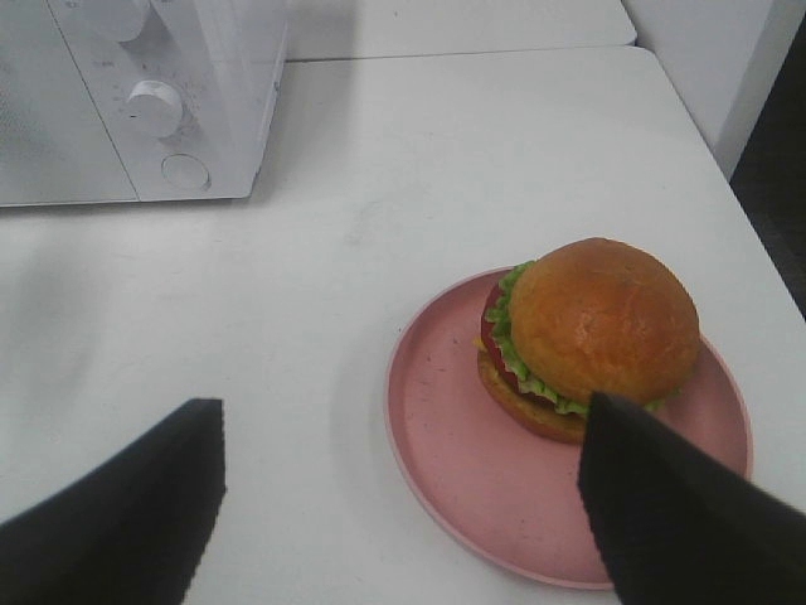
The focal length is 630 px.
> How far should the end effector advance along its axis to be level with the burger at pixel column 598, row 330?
18.8 centimetres
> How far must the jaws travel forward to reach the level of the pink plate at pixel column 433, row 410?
23.9 centimetres
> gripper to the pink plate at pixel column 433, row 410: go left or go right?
Right
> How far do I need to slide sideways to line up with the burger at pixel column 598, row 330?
Right 10.4 centimetres
